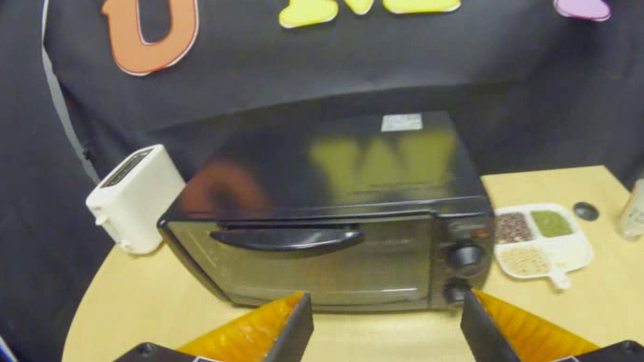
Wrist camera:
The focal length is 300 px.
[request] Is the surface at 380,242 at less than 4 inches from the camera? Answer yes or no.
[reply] No.
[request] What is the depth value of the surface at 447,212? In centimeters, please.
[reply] Approximately 20.8 centimeters.
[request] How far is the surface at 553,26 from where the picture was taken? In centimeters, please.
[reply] Approximately 39.5 centimeters.
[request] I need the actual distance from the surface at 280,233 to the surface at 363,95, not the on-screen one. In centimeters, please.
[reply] Approximately 41.9 centimeters.
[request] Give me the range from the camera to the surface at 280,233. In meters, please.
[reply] Approximately 0.246 meters.
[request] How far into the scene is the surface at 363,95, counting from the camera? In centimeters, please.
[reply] Approximately 56.9 centimeters.
